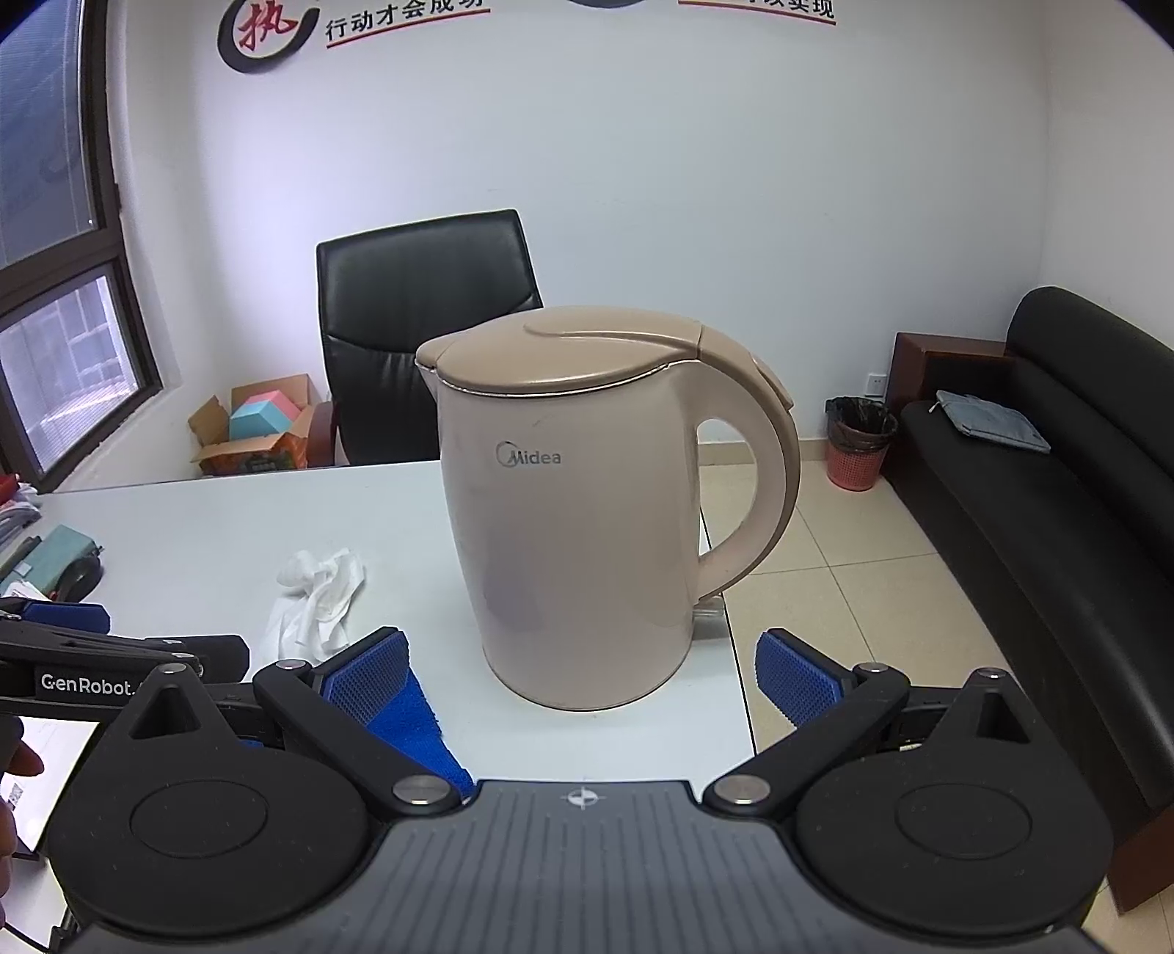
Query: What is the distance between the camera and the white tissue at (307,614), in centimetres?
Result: 38.8
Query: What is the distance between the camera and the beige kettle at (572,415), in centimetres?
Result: 23.5
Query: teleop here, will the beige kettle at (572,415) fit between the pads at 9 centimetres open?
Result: Nope
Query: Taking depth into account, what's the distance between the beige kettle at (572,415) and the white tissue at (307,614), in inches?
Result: 11.5
